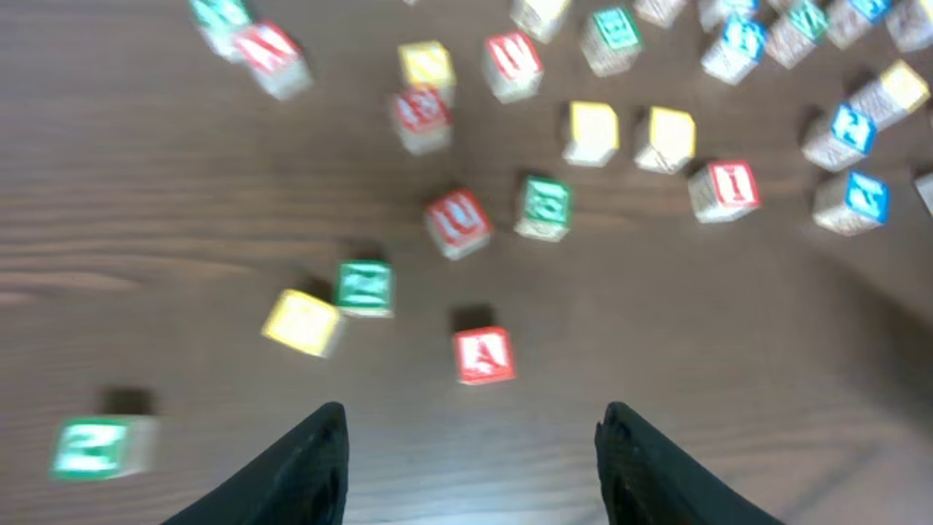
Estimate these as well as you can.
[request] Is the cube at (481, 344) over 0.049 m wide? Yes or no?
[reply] no
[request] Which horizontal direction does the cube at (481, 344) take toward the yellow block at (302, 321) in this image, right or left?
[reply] left
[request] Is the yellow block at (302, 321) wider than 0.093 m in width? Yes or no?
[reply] no
